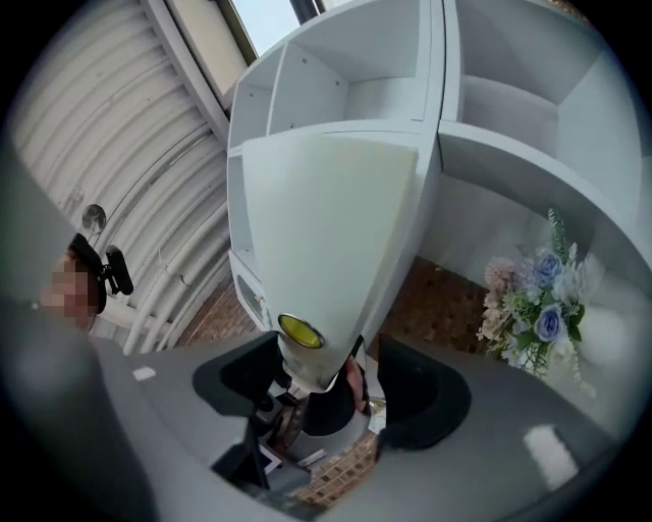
[request] At what distance from the camera does the spot at pixel (445,139) appear, in cm?
[reply] 11 centimeters
[request] What's the z-distance of the spot at pixel (382,135) from the camera, in cm?
[reply] 14 centimeters
[request] Find the real distance, not the image one, between the spot at pixel (203,162) and the spot at pixel (357,135). I need it in cm.
[reply] 151 centimeters
[request] Tell me how far into the scene the spot at pixel (357,135) sits, measured from the camera. I need it in cm.
[reply] 16 centimeters
[request] depth from camera for the spot at pixel (203,162)
I need it in cm.
[reply] 96 centimeters
[request] How far is the spot at pixel (225,292) from me, looking through this camera, in cm?
[reply] 112 centimeters
[request] Guess how far the spot at pixel (232,310) is from the lens. I need it in cm.
[reply] 101 centimeters
[request] Camera-to-spot at pixel (465,205) range, in cm?
[reply] 46 centimeters
